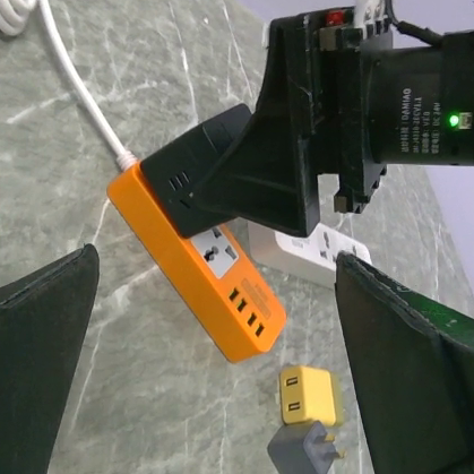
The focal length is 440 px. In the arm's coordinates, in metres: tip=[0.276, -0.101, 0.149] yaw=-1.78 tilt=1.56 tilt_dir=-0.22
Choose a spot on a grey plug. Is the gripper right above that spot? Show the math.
Grey plug: at (308, 455)
Where the gripper would land: (38, 360)
Offset right in the picture ≈ 0.178 m
Offset up in the picture ≈ -0.026 m
Picture right, in the arm's axes = (cos(yaw), sin(yaw)) = (cos(-1.78), sin(-1.78)) = (-0.208, -0.978)
Picture up, in the arm's axes = (-sin(yaw), cos(yaw)) = (0.978, -0.208)
Move = offset right * picture right + offset up * picture up = 0.178 * (-0.208, -0.978) + (-0.026) * (0.978, -0.208) = (-0.062, -0.169) m
Goal = tip + move = (0.276, -0.101) + (-0.062, -0.169) = (0.214, -0.270) m
Length of the move = sqrt((-0.062)^2 + (-0.169)^2) = 0.180 m
Lined up (within 0.02 m)? 0.180 >= 0.02, so no
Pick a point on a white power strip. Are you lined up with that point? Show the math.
White power strip: at (325, 253)
Where the gripper would land: (38, 360)
Offset right in the picture ≈ 0.222 m
Offset up in the picture ≈ 0.148 m
Picture right, in the arm's axes = (cos(yaw), sin(yaw)) = (cos(-1.78), sin(-1.78)) = (-0.208, -0.978)
Picture up, in the arm's axes = (-sin(yaw), cos(yaw)) = (0.978, -0.208)
Move = offset right * picture right + offset up * picture up = 0.222 * (-0.208, -0.978) + 0.148 * (0.978, -0.208) = (0.099, -0.248) m
Goal = tip + move = (0.276, -0.101) + (0.099, -0.248) = (0.375, -0.349) m
Length of the move = sqrt(0.099^2 + (-0.248)^2) = 0.267 m
Lined up (within 0.02 m)? 0.267 >= 0.02, so no
